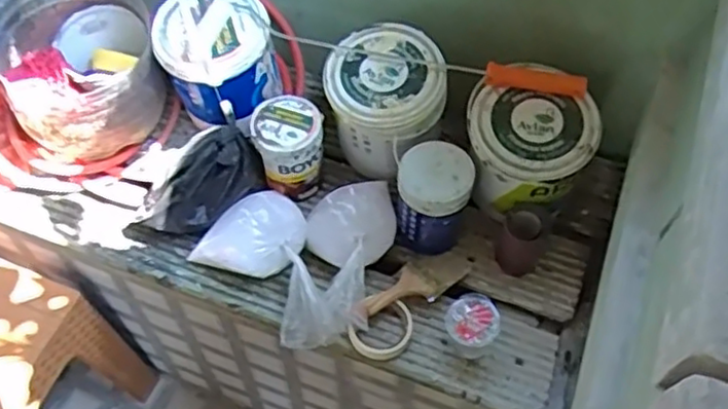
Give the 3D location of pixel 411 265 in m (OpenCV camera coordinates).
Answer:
(0.075, 0.096, 1.124)

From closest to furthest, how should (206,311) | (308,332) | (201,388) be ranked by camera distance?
(308,332), (206,311), (201,388)

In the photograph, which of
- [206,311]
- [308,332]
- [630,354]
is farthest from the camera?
[206,311]

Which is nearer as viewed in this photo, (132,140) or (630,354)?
(630,354)

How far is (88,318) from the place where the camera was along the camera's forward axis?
1239mm

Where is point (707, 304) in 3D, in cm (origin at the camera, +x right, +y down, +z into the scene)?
(24.0, 7.0, 49.8)

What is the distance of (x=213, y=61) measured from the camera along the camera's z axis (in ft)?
3.530

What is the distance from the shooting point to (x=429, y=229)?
1.089 meters

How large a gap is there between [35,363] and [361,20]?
0.754 m

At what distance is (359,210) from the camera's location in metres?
1.087

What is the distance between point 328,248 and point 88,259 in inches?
15.80

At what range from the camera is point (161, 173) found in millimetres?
1211

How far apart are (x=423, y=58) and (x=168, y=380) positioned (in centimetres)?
93.2

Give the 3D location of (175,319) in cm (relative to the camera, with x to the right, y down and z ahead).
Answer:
(-32.5, 19.7, 122.8)

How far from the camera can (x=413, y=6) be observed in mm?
1106

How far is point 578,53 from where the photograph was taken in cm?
107.4

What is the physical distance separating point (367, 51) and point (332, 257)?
0.320 m

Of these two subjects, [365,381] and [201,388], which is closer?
[365,381]

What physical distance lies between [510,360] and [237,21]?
677mm

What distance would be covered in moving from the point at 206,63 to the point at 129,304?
46.0 cm

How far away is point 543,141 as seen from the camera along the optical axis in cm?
101.6

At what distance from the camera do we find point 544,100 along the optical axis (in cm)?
103.4

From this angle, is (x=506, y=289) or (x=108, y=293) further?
(x=108, y=293)
